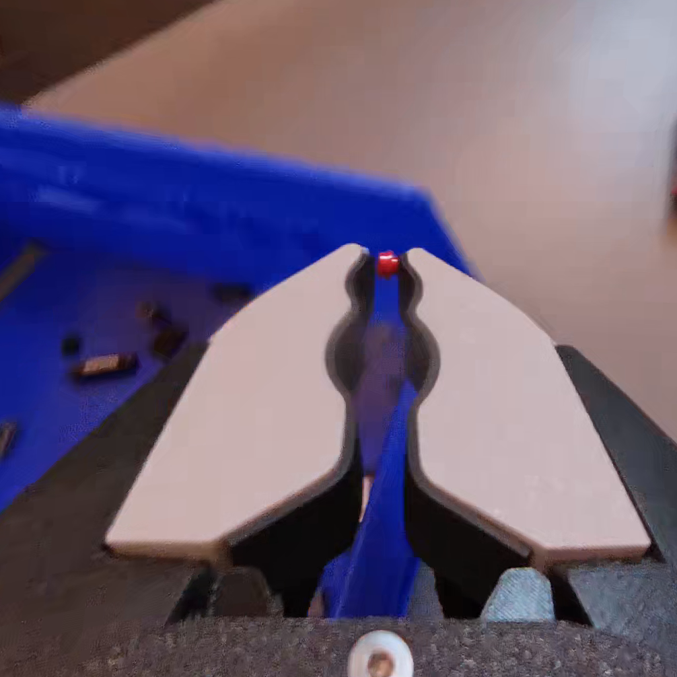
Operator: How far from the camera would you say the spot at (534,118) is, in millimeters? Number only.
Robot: 239
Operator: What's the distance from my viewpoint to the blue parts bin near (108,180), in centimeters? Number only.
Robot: 19.5
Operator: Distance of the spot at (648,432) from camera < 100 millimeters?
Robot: yes
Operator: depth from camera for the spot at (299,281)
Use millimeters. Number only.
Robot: 111
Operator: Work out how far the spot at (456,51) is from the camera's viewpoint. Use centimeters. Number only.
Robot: 26.1
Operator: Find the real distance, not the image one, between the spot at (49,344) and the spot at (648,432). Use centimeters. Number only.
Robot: 27.6
